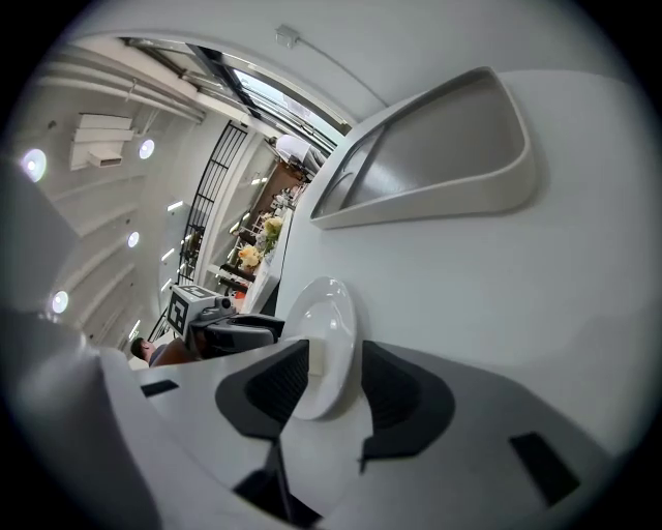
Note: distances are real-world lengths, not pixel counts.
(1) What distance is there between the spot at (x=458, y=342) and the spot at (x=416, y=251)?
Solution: Somewhere around 2.9 inches.
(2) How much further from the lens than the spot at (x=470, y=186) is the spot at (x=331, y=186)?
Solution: Just about 9.7 inches.
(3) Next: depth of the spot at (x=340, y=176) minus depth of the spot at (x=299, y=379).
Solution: Roughly 8.5 inches farther from the camera.
